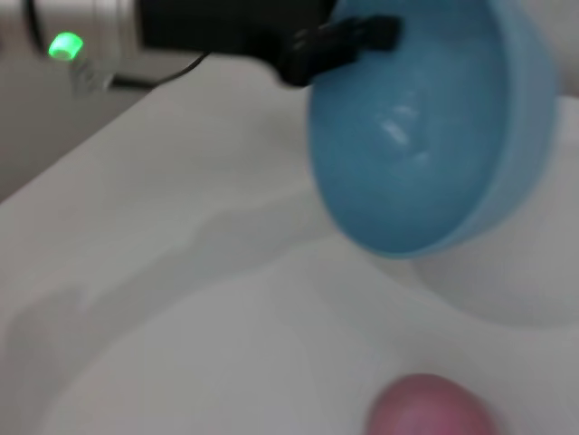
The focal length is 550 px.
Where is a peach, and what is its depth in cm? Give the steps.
Location: (434, 412)
Endpoints: (373, 404), (484, 404)
Apparent size = 484 - 373 = 111 px
Actual size ~ 5.9 cm
Depth = focal length * actual size / apparent size = 550 * 5.9 / 111 = 29.2 cm
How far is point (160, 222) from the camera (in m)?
0.528
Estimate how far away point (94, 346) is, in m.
0.442
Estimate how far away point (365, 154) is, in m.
0.346
